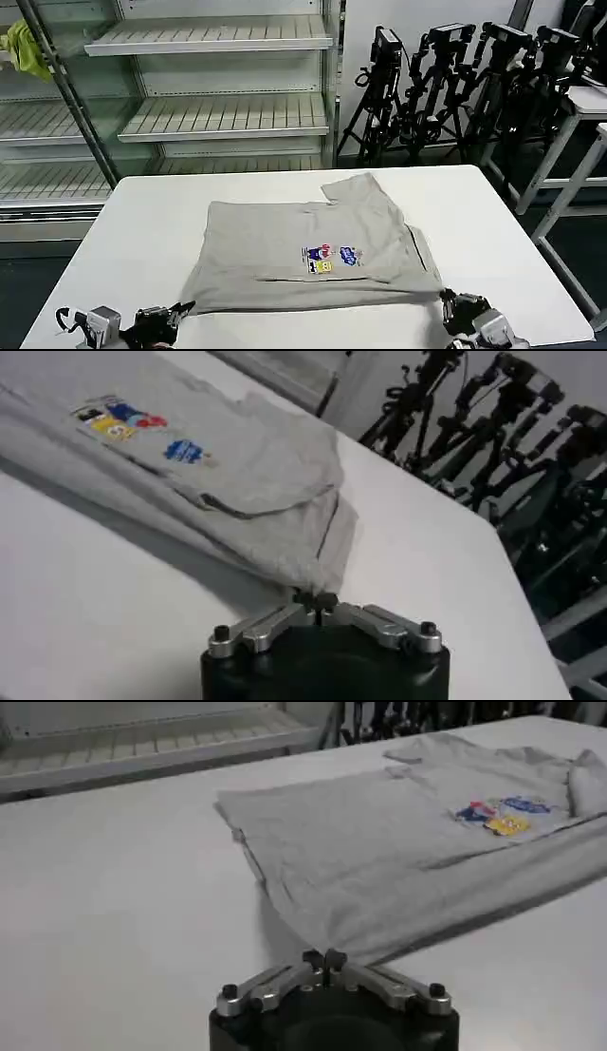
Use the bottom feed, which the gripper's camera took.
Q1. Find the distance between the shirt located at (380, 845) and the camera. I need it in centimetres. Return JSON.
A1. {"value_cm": 36.1}

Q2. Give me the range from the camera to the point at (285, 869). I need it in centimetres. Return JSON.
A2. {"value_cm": 32.7}

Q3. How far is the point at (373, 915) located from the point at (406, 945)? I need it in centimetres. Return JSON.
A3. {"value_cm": 3.7}

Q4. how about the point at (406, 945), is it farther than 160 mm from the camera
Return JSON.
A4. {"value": true}

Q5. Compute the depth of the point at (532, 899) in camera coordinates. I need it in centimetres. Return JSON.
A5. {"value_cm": 29.2}

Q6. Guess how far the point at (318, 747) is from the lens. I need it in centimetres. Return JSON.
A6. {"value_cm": 139.2}

